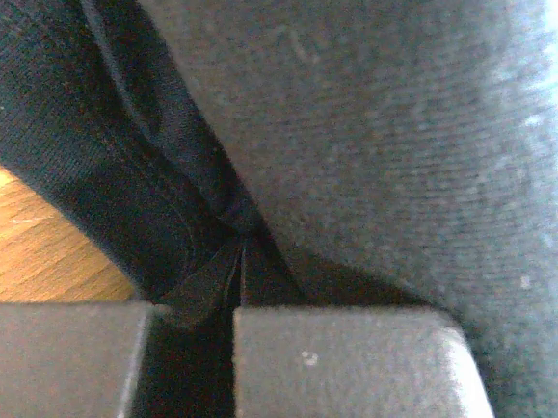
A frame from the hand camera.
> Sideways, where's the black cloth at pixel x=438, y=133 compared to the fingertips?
From here, 3.0 centimeters right.
